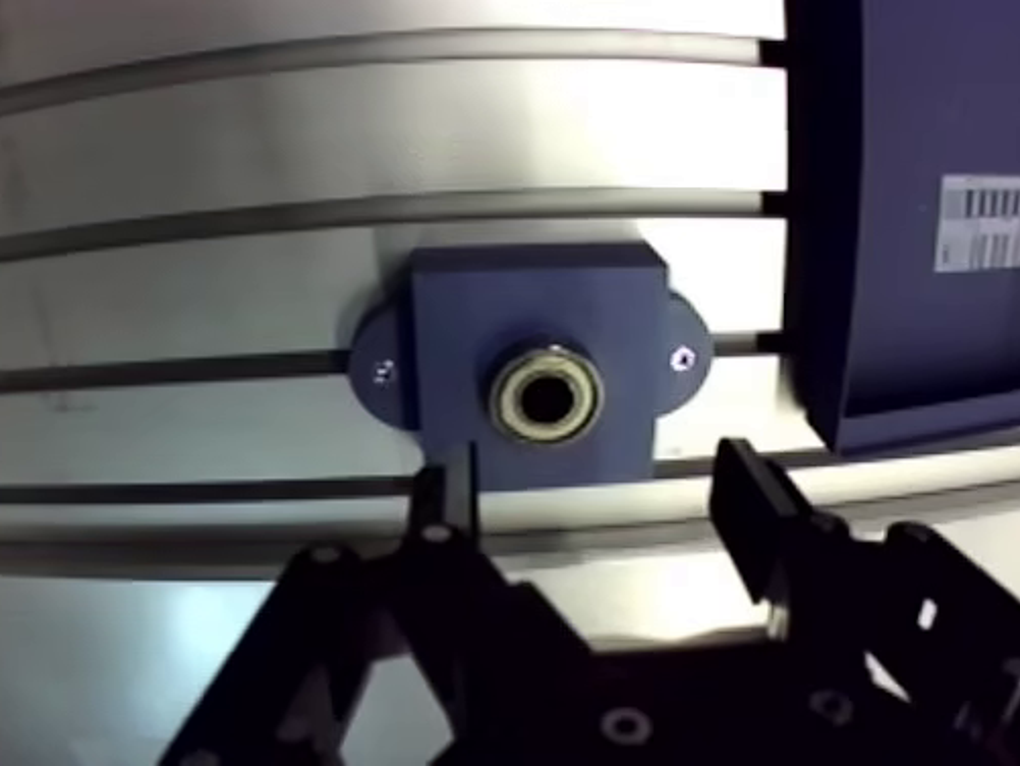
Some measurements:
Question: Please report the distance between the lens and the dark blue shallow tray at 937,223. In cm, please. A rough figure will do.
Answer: Somewhere near 23 cm.

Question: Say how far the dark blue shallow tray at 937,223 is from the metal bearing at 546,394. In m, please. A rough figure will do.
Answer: I'd say 0.15 m.

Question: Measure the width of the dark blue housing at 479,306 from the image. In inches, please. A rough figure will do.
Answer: Looks like 3 in.

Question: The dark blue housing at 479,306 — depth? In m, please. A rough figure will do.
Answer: It's about 0.22 m away.

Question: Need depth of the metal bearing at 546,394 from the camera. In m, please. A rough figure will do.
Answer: Close to 0.23 m.

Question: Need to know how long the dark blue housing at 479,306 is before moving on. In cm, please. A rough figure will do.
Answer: It's 12 cm long.

